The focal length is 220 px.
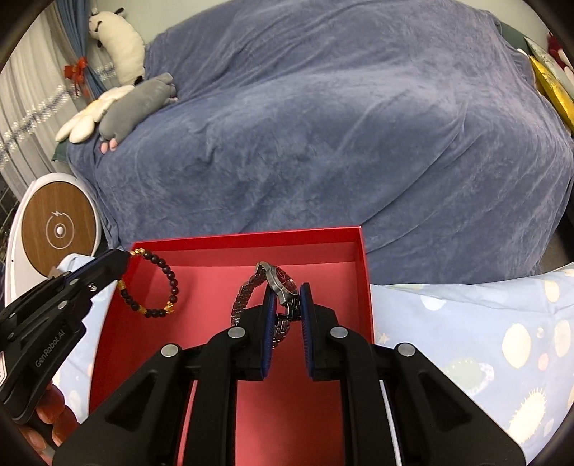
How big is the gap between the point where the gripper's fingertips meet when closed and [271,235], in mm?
63

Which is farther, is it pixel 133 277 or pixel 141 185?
pixel 141 185

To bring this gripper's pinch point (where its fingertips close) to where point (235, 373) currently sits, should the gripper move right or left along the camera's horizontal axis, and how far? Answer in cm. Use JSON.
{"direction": "left", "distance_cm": 1.8}

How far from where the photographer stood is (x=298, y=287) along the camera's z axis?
19.4cm

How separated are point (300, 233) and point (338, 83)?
1.802 ft

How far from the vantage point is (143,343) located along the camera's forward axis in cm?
18.1

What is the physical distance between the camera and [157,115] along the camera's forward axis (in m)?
0.731

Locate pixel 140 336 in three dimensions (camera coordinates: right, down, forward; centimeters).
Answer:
(-16.4, 11.5, 18.6)

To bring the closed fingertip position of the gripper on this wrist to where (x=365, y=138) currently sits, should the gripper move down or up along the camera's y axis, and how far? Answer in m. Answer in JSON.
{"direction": "up", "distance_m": 0.258}

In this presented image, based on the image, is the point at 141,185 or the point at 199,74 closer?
the point at 141,185

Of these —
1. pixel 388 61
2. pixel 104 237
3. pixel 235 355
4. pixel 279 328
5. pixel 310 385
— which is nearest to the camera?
pixel 235 355

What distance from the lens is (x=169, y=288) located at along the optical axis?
22.0cm

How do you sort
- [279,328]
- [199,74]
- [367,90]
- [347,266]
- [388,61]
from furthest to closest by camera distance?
[199,74], [388,61], [367,90], [347,266], [279,328]

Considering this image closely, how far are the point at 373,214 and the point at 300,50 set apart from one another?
66.1 cm

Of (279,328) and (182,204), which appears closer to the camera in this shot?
(279,328)

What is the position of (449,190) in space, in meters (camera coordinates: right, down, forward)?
(0.432, -0.113, 0.464)

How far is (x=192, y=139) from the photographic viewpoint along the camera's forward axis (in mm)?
564

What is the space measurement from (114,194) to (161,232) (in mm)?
296

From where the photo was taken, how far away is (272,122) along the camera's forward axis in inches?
19.57

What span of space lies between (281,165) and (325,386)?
1.671ft

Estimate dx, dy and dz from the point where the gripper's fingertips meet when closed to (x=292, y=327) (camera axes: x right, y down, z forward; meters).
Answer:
(0.003, 0.042, 0.044)

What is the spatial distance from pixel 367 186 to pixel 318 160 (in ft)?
0.467

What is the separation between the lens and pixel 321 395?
132 millimetres

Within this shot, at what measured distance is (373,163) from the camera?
488 mm

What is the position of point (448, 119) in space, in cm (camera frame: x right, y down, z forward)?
(39.8, -27.9, 38.3)

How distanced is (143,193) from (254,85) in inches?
22.65

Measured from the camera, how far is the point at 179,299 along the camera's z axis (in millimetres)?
209
